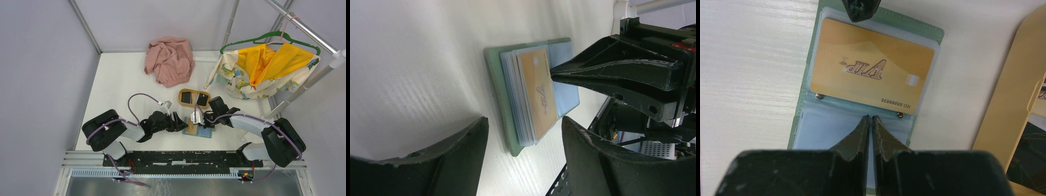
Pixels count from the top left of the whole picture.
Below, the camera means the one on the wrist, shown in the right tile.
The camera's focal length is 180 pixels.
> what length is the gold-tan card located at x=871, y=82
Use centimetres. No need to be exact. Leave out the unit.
8
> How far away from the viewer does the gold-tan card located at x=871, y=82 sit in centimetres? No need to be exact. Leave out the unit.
14
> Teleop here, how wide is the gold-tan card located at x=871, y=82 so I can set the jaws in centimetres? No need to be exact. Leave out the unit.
5
